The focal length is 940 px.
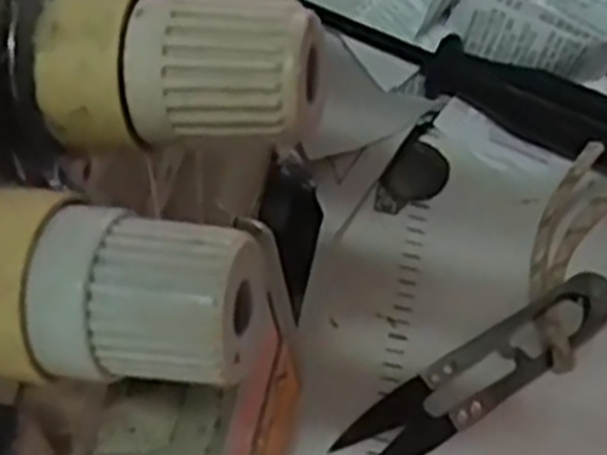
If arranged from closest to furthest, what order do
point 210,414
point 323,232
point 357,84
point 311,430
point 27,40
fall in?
point 27,40 → point 210,414 → point 311,430 → point 323,232 → point 357,84

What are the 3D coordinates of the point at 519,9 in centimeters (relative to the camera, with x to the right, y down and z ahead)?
(7.1, -7.2, 31.8)

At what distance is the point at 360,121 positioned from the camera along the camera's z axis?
33.5cm

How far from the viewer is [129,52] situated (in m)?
0.116

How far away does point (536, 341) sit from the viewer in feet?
0.984

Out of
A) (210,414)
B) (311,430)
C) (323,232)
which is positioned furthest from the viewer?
(323,232)

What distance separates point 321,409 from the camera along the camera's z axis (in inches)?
11.18

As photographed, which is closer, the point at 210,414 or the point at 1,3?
the point at 1,3

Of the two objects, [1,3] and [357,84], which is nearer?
[1,3]

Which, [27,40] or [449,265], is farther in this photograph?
[449,265]

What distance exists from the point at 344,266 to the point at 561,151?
88 mm

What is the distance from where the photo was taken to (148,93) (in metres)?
0.116

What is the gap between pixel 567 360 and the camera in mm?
288

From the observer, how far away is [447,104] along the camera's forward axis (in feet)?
1.117

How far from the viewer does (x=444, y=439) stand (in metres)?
0.282

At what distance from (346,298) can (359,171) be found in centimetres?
4.7

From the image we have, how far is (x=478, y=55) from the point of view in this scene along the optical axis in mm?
338

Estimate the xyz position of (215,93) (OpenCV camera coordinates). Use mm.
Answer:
(-11, -16, 115)

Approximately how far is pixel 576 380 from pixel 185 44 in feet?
0.711

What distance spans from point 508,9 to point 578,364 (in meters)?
0.120

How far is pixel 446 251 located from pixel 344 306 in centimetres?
4.1

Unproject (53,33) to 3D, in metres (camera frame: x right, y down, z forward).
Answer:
(-0.031, -0.024, 0.117)

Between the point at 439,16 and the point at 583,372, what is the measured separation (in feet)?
0.434
